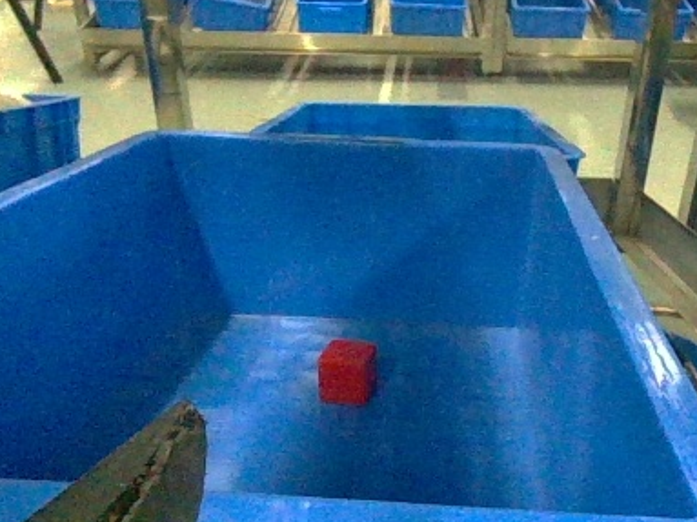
**Could you tell me whether the red block would fit into a gap 80 millimetres wide?**
yep

